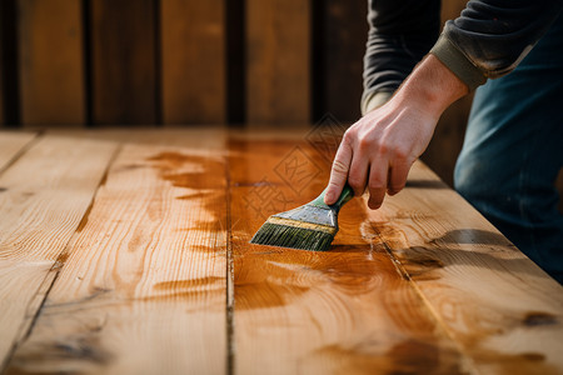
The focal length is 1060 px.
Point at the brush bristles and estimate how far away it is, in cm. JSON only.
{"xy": [293, 238], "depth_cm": 107.0}
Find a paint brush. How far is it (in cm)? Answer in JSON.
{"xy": [304, 225], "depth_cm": 107.7}
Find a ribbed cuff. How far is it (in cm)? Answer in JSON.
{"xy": [458, 63], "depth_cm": 108.4}
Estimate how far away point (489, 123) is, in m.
1.405
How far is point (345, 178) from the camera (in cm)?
108.8
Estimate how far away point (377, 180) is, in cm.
107.0
